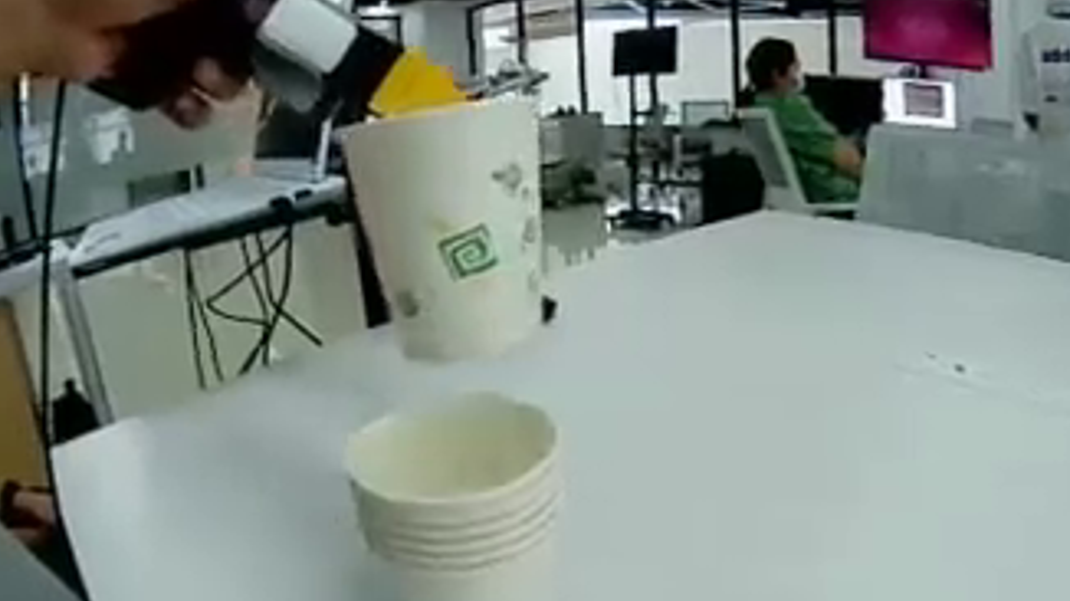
Query: will need to grip the cup at pixel (444, 178), how wide is it
Answer in inches. Reply in plain English.
Result: roughly 2.3 inches
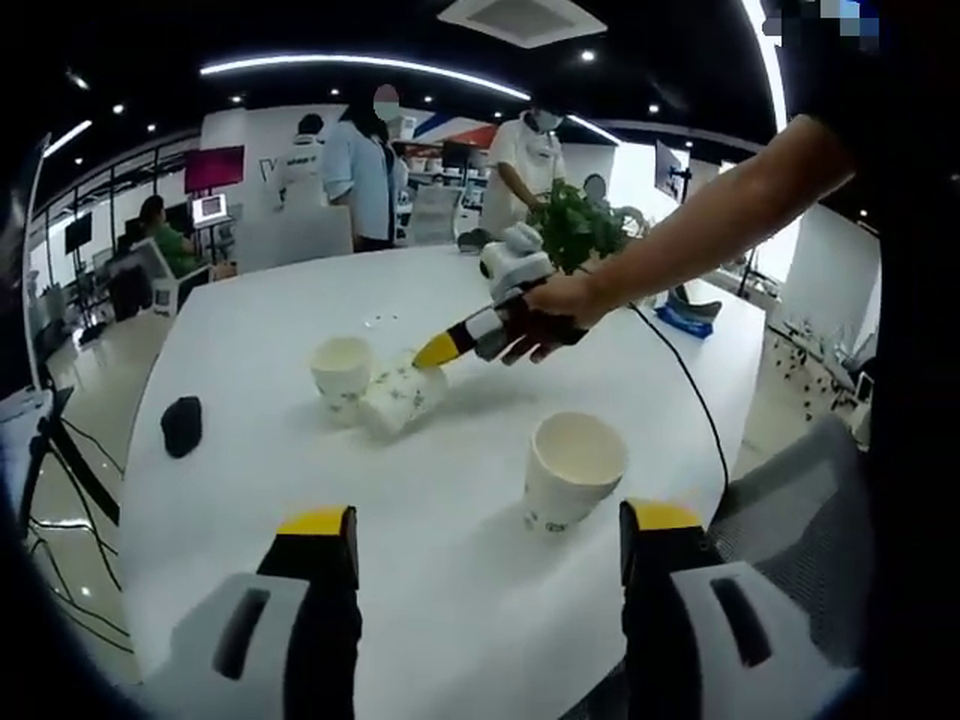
Query: will need to grip the white paper cup at pixel (405, 393), how wide is it
Answer in inches. Reply in plain English.
Result: roughly 2.7 inches
